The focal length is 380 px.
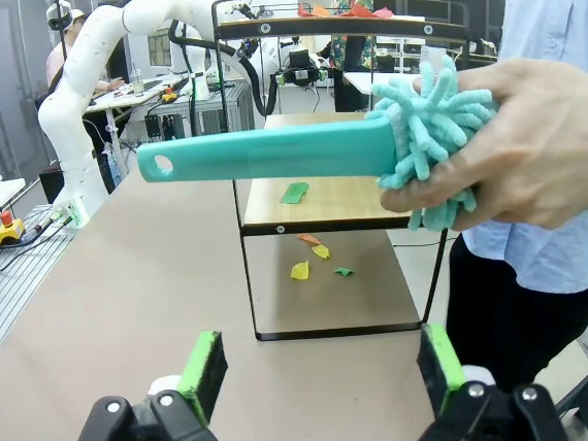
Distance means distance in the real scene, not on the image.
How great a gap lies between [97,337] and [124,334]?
0.04 metres

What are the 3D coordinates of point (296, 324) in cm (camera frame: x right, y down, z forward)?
(0.3, 12.4, 44.1)

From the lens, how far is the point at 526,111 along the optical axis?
0.445 feet

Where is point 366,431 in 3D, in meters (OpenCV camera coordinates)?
(0.067, 0.193, 0.304)

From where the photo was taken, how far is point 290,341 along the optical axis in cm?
41.6

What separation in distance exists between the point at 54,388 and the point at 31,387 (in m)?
0.04

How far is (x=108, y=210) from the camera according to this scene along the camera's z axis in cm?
79.6

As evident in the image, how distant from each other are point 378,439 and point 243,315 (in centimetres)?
23.2

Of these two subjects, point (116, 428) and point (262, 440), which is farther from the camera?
point (262, 440)

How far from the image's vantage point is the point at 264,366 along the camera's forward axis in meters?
0.39

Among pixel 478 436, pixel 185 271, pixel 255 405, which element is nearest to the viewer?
pixel 478 436

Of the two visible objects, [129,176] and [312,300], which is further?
[129,176]

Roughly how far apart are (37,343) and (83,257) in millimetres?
223

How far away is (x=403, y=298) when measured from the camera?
452 millimetres

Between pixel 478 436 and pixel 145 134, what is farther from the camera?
pixel 145 134

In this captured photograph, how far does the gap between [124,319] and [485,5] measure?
6.30 meters

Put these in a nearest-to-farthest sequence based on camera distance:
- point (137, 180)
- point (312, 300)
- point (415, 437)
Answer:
point (415, 437)
point (312, 300)
point (137, 180)

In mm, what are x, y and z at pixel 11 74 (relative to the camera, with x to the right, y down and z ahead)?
(-2428, -1273, 2423)

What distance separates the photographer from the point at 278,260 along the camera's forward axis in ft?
1.83

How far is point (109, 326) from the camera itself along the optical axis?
0.47 m

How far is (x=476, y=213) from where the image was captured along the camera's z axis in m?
0.16

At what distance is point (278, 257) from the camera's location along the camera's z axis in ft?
1.86

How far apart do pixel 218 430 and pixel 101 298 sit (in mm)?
317
